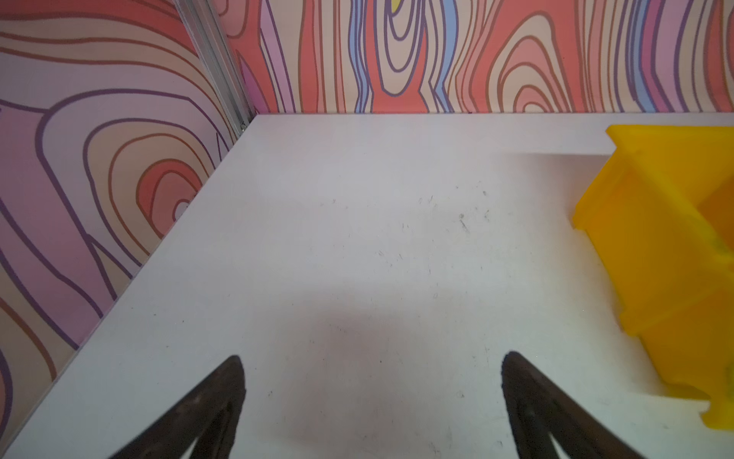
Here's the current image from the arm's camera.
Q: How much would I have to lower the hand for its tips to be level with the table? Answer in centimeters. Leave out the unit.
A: 9.2
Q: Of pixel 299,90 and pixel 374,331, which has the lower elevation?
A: pixel 374,331
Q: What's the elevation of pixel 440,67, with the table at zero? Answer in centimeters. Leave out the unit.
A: 4.7
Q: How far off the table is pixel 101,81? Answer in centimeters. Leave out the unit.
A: 11.2
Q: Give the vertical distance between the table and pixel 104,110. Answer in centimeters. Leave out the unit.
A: 9.3
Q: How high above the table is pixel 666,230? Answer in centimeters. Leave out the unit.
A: 6.6
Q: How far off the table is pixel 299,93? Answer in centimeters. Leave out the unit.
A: 2.0
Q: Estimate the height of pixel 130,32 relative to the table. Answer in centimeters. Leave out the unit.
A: 13.4
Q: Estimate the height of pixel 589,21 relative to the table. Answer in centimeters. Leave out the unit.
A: 9.0
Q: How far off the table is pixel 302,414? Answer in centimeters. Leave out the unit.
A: 0.0
